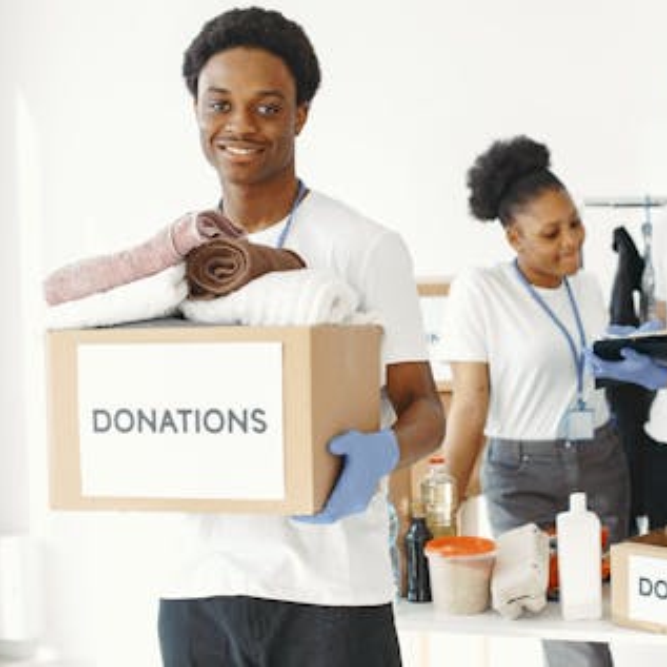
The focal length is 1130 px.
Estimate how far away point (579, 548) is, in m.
2.205
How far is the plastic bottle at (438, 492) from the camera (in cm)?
239.6
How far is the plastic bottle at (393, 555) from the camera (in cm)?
237.7
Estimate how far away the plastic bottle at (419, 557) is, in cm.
233.2
